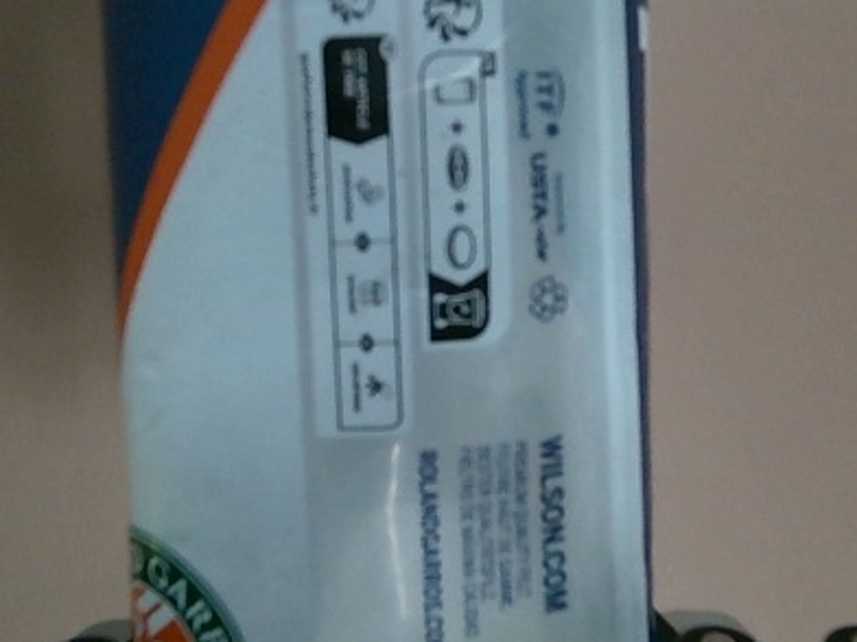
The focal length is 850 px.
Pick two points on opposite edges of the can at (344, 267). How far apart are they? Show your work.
True size: about 6.0 cm
Edge pixels: (119, 267), (643, 267)
Size in the image = 643 - 119 = 524 px
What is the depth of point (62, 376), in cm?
19.5
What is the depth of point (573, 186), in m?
0.093
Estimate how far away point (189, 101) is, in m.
0.088
